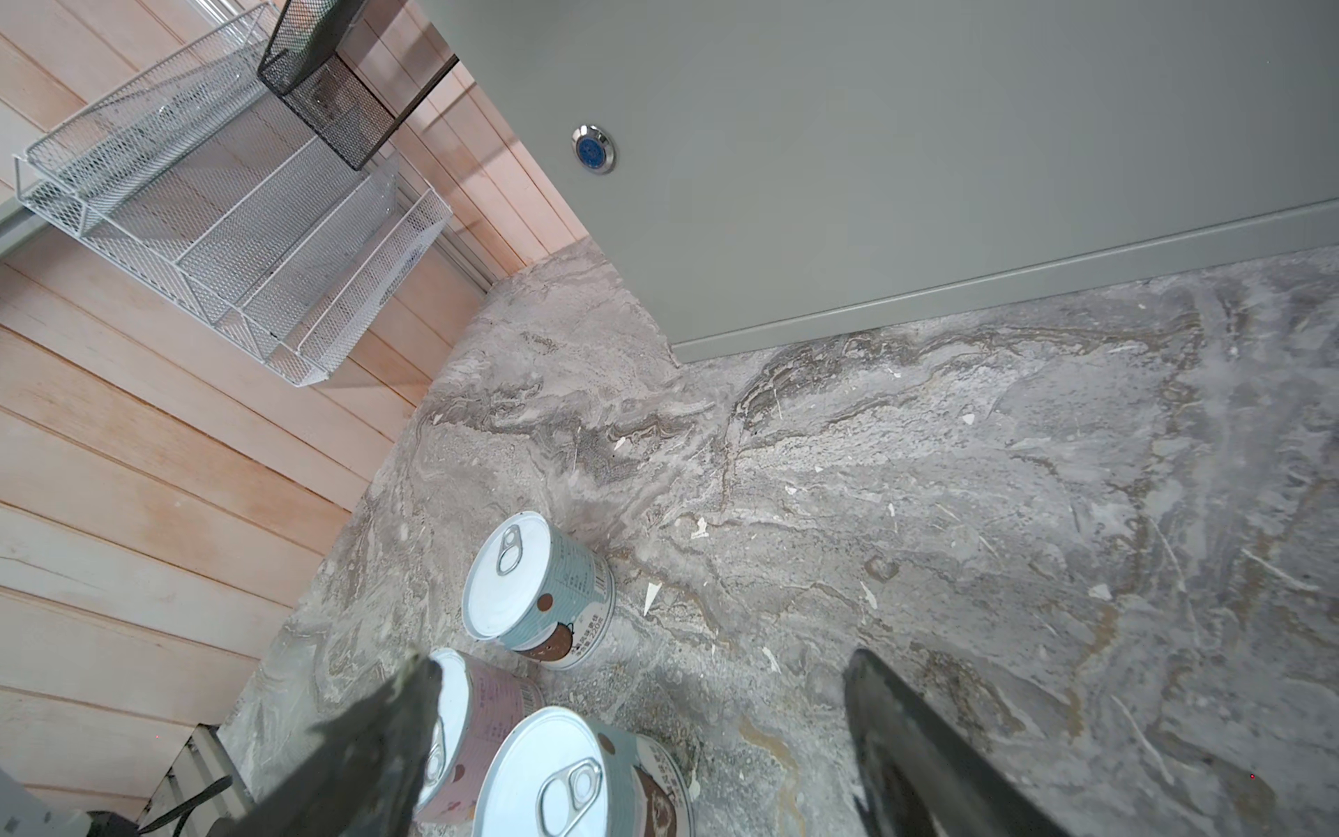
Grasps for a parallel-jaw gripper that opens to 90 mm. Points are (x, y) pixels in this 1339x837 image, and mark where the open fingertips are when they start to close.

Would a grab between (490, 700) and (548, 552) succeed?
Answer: No

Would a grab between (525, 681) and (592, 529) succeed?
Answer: Yes

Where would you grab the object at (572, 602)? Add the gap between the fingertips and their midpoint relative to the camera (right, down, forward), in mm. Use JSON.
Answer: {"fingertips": [[519, 670], [566, 525]], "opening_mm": 86, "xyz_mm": [-59, 110, 301]}

